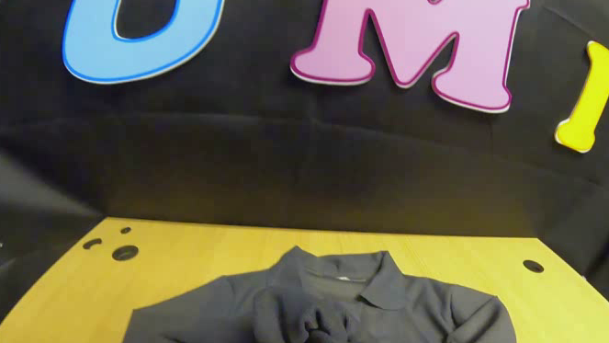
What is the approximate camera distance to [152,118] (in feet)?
1.390

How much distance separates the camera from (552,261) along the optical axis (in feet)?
1.577

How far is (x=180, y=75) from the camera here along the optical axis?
390mm

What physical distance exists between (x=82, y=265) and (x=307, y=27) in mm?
581

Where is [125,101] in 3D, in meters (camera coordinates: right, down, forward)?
(-0.288, -0.143, 0.403)

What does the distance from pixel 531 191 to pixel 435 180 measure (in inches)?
9.67

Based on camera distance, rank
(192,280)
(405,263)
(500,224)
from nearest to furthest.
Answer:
1. (192,280)
2. (405,263)
3. (500,224)

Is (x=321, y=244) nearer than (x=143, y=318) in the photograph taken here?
No

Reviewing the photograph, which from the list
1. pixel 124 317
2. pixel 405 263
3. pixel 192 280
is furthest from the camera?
pixel 405 263

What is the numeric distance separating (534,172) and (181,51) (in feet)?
2.174

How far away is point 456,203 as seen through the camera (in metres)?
0.507

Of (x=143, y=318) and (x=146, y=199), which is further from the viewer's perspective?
(x=146, y=199)

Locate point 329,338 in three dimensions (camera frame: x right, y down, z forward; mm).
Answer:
(11, 88, 116)

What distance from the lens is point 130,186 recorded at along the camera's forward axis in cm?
50.3

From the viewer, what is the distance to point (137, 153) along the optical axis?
1.507 ft

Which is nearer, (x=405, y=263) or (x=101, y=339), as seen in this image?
(x=101, y=339)

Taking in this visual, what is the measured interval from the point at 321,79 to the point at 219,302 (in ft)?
1.224

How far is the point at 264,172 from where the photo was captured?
0.486 metres

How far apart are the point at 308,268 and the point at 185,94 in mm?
360

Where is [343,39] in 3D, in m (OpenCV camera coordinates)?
(0.047, -0.210, 0.367)

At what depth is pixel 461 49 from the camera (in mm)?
360

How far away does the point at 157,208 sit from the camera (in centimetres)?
53.9

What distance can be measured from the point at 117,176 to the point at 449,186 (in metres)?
0.622
